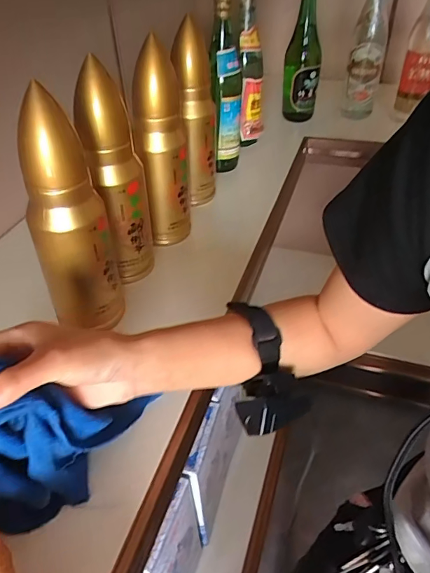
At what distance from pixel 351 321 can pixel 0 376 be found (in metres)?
0.260

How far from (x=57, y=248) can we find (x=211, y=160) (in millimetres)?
322

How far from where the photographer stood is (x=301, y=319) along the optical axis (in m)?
0.394

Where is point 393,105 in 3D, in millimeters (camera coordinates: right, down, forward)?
(362, -368, 883)

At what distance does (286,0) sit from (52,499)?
3.865 ft

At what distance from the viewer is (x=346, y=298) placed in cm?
34.4

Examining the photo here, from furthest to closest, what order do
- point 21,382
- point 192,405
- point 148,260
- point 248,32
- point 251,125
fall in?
1. point 251,125
2. point 248,32
3. point 148,260
4. point 192,405
5. point 21,382

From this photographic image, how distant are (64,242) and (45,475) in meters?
0.192

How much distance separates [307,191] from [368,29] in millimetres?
459

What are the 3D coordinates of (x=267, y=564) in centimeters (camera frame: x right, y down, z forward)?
(11.1, 58.2, 90.9)

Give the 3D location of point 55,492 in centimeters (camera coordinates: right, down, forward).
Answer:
(-12.0, 15.5, 32.8)

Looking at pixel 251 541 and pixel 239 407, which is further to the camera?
pixel 251 541

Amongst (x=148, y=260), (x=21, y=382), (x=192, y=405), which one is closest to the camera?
(x=21, y=382)

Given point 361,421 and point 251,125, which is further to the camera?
point 361,421

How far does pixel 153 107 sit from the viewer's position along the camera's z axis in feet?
1.730

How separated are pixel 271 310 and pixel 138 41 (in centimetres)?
85.6

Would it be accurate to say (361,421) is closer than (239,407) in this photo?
No

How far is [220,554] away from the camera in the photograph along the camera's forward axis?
778 millimetres

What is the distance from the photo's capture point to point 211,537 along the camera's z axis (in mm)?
788

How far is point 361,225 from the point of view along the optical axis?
30.0 centimetres

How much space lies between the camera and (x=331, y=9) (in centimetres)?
101.9

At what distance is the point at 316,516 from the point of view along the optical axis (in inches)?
40.23

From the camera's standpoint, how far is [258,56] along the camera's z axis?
29.37 inches
